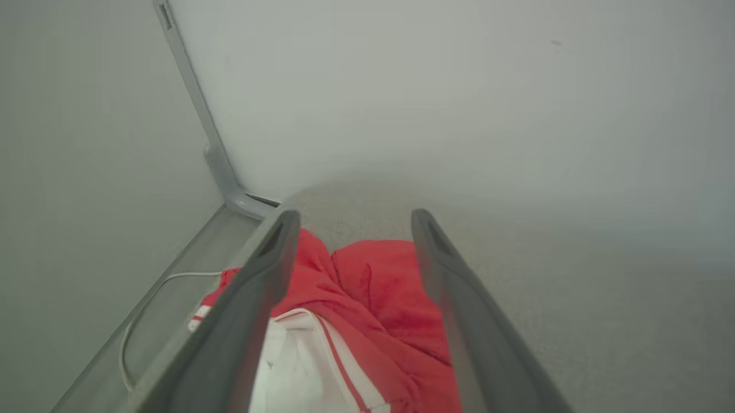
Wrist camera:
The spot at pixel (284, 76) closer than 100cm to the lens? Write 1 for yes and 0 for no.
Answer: 1
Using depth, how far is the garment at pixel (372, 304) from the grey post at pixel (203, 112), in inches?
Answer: About 24.0in, straight-line.
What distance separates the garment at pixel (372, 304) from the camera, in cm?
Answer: Looks like 20.8cm.
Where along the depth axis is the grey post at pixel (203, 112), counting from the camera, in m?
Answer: The camera is 0.612m from the grey post at pixel (203, 112).
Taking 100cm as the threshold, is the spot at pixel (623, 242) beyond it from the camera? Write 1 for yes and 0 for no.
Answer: 0
